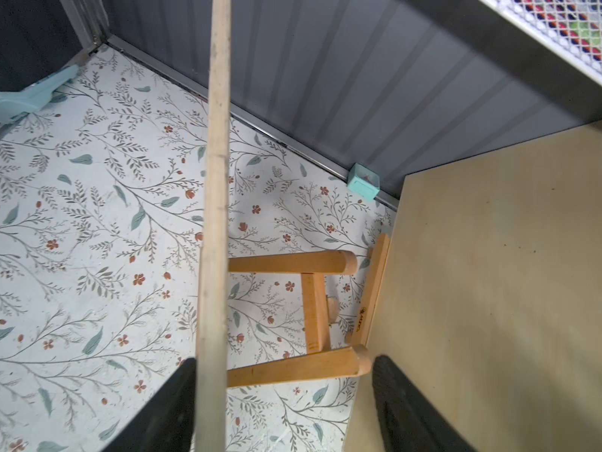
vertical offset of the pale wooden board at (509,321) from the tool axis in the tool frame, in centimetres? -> down 12.5 cm
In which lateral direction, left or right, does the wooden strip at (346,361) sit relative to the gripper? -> right
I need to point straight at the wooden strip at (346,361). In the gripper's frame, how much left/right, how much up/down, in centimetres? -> right 4.4 cm and down 7.4 cm
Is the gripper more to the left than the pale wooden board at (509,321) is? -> yes
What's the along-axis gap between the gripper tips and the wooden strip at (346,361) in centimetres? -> 5.8 cm
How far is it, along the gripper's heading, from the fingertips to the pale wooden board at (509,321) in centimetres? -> 14.1 cm
